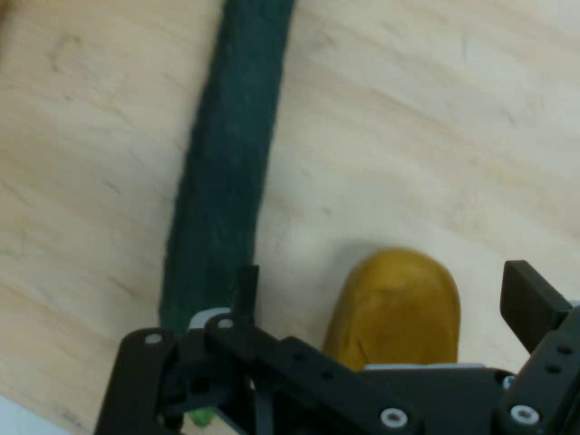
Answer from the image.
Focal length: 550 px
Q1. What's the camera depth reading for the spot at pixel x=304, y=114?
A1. 27.7 cm.

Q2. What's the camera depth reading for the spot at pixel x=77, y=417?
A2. 25.5 cm.

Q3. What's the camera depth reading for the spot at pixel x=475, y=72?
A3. 28.1 cm.

